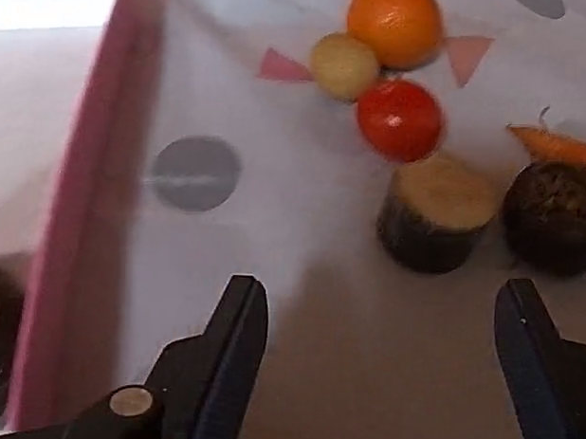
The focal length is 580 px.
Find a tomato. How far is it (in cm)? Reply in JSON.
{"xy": [400, 120], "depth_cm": 19.8}
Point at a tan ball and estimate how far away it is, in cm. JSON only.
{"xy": [343, 65], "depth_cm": 21.4}
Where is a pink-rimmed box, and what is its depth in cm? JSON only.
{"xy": [71, 139], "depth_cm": 15.3}
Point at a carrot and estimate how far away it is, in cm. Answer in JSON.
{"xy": [583, 155], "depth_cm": 21.1}
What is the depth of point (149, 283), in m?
0.156
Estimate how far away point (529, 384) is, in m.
0.091
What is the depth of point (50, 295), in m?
0.131
